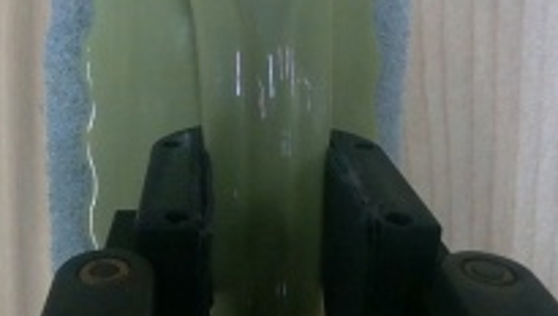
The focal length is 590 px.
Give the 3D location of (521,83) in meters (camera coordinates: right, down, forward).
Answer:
(0.065, -0.020, 0.169)

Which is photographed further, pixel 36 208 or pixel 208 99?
pixel 36 208

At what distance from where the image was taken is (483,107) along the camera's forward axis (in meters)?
0.172

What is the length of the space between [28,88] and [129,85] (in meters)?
0.121

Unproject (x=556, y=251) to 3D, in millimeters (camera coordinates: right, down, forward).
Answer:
(75, 26, 170)

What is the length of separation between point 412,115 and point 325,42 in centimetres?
8.3

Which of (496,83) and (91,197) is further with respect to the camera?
(496,83)

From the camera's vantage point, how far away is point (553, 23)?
165 mm

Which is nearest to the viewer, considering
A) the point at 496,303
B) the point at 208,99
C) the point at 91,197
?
the point at 496,303

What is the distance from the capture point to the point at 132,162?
11.5cm

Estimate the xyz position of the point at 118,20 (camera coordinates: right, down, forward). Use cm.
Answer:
(-3.0, -2.6, 10.9)

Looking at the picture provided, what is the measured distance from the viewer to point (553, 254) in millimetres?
171

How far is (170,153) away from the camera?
0.093 m

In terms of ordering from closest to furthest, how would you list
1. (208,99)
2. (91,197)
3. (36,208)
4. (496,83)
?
(208,99) < (91,197) < (496,83) < (36,208)

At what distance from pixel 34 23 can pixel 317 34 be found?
14.9cm

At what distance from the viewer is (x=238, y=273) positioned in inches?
3.79

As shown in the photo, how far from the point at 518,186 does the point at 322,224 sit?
94 mm

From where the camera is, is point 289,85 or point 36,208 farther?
point 36,208

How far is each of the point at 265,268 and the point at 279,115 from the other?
0.082 ft

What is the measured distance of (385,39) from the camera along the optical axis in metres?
0.136

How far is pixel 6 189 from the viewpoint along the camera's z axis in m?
0.219

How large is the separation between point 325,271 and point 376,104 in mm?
50

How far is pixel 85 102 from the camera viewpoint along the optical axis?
12.1 centimetres
